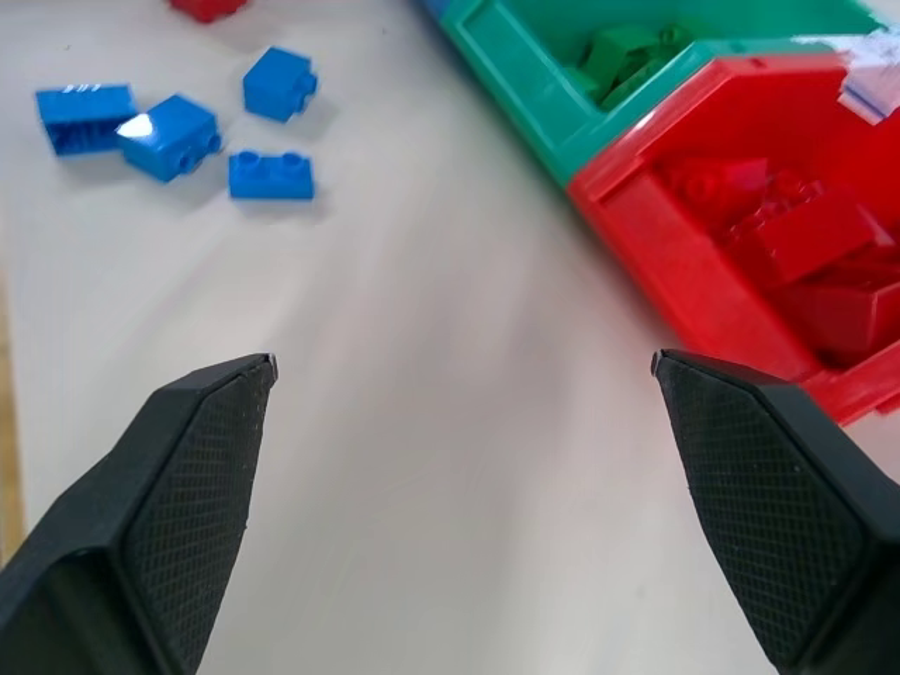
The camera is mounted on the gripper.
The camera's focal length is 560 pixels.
Q: Please estimate the real-world length of the blue blocks @ (x=273, y=176), taking its longest visible dimension. (Unit: centimeters) Just the number.
A: 3.1
Q: Tell me how far into the scene the blue blocks @ (x=273, y=176) sits, measured from the camera. (Unit: centimeters) Just the number.
A: 21.5
